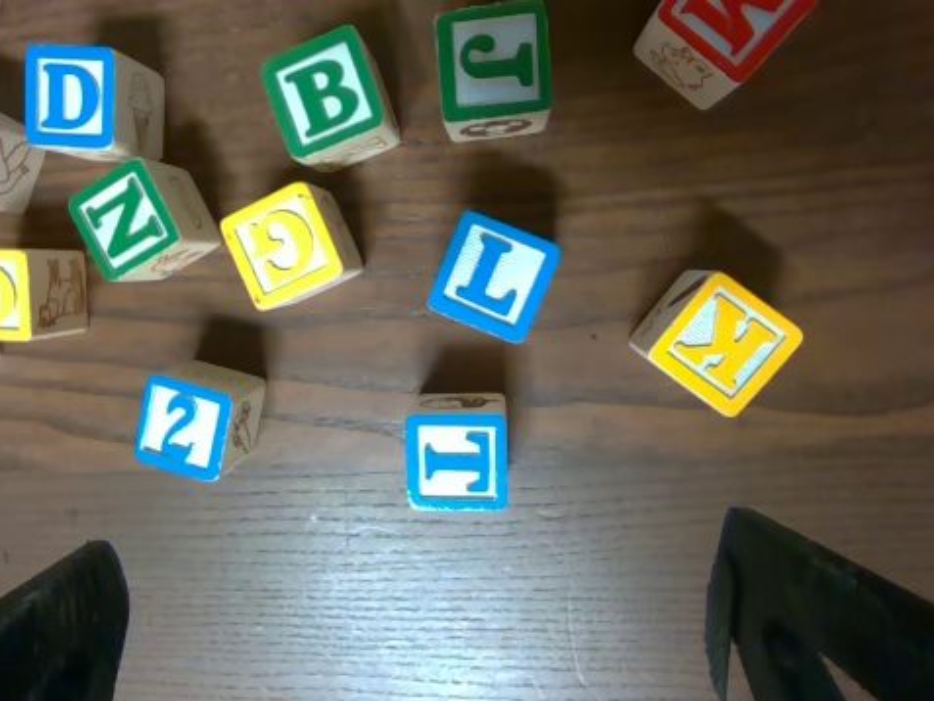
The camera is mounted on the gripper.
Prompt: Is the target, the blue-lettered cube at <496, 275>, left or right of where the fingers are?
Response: right

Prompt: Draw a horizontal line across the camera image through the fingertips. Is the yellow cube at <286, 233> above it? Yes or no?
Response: yes

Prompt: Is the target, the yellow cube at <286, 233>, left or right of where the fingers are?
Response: left

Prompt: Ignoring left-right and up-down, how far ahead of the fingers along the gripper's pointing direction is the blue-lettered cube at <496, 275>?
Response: 10.1 cm

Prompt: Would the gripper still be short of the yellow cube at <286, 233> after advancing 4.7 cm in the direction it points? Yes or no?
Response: yes

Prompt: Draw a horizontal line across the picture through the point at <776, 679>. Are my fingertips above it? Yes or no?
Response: yes

